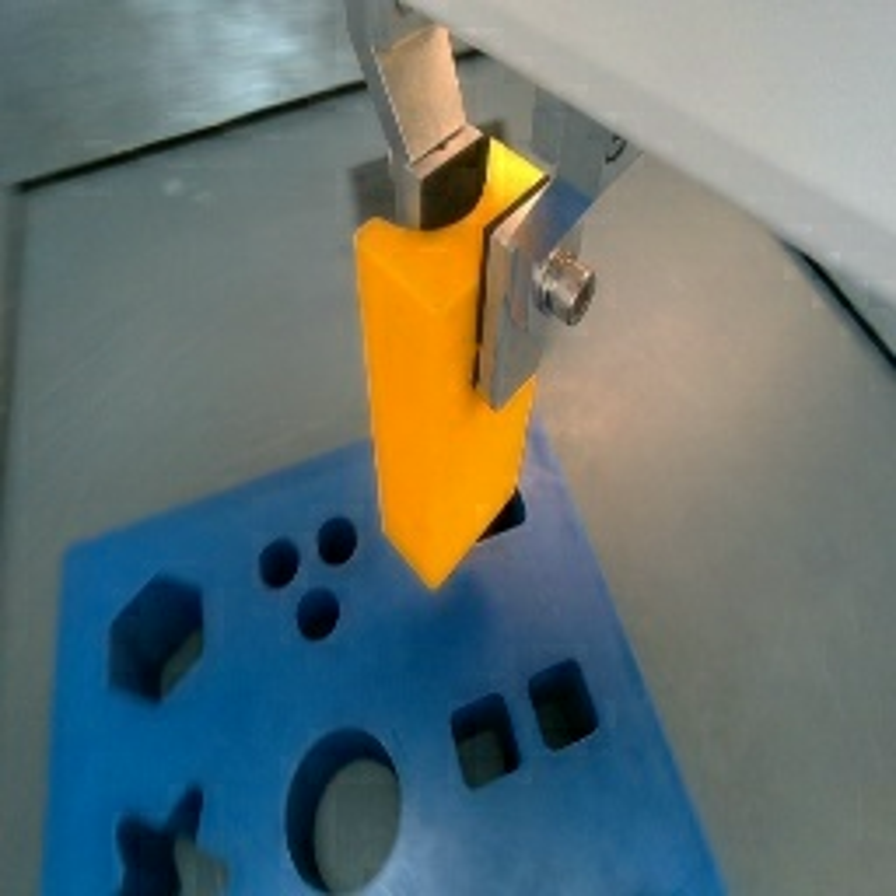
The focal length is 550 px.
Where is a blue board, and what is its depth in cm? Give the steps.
Location: (218, 659)
Edges: (57, 663), (635, 663)
Size in the image = 635 − 57 = 578 px
Real size ≈ 24.0 cm
Distance = focal length × real size / size in the image = 550 × 24.0 / 578 = 22.8 cm
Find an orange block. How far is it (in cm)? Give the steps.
Location: (446, 463)
Edges: (437, 586), (448, 229)
Size in the image = √((448 − 437)² + (586 − 229)²) = 357 px
Real size ≈ 10.1 cm
Distance = focal length × real size / size in the image = 550 × 10.1 / 357 = 15.6 cm
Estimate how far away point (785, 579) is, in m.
0.289
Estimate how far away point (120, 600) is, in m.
0.239
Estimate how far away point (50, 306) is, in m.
0.385
